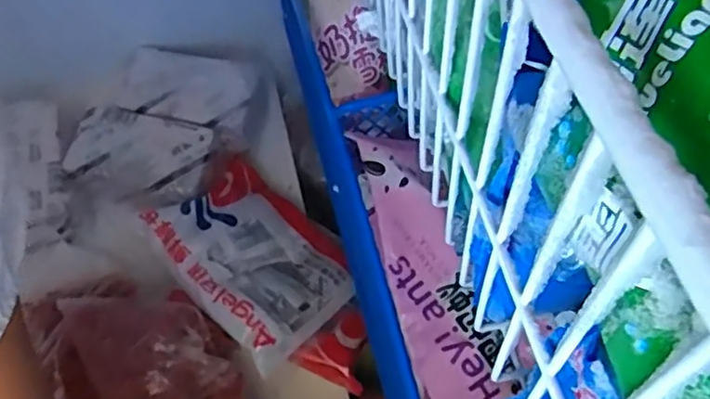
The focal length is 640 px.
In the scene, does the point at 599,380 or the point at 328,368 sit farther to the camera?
the point at 328,368

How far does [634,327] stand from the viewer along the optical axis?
0.118 metres

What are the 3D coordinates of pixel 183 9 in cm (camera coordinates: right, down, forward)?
(-15.5, -17.2, 57.8)

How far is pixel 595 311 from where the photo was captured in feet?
0.423

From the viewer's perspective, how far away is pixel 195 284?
501 mm

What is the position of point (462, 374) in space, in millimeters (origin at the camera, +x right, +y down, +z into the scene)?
(55, 90, 328)

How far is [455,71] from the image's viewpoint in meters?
0.208

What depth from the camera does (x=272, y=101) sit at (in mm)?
644

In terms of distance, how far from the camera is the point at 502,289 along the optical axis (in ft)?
0.683

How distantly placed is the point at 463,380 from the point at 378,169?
121 millimetres

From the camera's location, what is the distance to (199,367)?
47.6 centimetres

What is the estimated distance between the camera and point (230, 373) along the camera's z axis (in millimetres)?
488

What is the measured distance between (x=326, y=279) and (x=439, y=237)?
0.657ft

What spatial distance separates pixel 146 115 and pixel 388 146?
0.932ft

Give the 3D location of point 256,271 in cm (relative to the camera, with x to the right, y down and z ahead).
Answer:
(-8.1, 5.9, 52.5)

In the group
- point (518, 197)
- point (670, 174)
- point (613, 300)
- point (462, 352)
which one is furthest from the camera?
point (462, 352)

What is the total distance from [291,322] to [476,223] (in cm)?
31.7

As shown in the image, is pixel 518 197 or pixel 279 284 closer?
pixel 518 197

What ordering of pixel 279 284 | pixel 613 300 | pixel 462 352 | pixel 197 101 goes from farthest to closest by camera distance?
pixel 197 101
pixel 279 284
pixel 462 352
pixel 613 300

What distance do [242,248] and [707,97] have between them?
0.458m

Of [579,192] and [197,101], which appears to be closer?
[579,192]

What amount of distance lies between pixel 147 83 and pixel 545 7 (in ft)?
1.690

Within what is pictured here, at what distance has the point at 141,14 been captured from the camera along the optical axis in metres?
0.583
